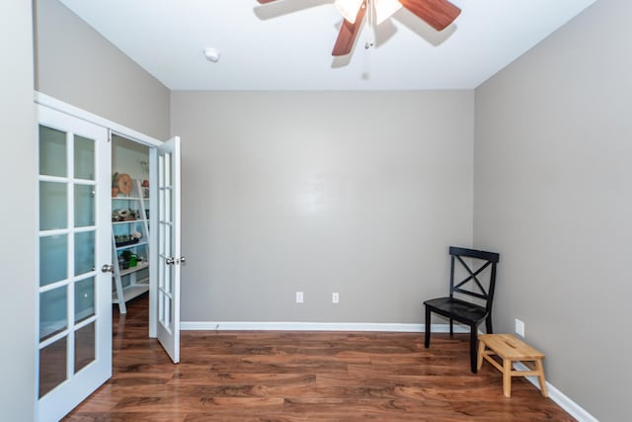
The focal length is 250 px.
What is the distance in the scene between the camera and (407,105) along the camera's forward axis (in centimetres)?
281

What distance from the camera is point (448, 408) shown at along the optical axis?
1.78 m

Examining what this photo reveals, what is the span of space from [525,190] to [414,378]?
1.80 m

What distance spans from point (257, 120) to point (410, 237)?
2147mm

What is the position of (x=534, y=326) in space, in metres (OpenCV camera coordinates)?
(1.73, 0.91, 2.02)

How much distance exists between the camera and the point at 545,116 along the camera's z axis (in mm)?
1932

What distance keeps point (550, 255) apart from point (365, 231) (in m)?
1.53

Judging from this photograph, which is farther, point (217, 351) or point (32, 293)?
point (217, 351)

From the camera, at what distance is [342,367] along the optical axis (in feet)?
7.29

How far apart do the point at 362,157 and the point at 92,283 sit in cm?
263

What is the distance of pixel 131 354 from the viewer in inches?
94.2

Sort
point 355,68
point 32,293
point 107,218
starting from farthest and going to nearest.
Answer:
point 355,68 → point 107,218 → point 32,293

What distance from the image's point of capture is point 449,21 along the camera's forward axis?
1.28 metres

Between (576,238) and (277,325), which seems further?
(277,325)

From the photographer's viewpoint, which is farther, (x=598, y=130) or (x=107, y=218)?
(x=107, y=218)

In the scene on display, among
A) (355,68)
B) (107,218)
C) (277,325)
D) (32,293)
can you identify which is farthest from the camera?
(277,325)

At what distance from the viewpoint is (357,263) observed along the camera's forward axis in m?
2.86

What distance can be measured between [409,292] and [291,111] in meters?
2.40

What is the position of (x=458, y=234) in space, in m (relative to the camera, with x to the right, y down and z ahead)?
(1.58, 0.26, 2.82)

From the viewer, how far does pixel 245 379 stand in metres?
2.05

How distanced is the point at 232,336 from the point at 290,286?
31.3 inches

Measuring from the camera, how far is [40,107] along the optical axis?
1518mm

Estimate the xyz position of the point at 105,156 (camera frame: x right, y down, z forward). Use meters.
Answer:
(-1.64, -0.42, 1.98)
